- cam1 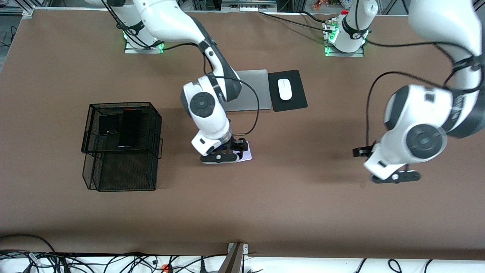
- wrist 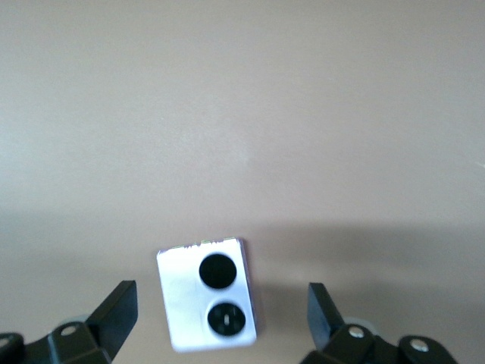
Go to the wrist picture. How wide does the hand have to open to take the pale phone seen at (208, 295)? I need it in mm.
about 73 mm
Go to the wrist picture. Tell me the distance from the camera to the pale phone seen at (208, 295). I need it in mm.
about 237 mm
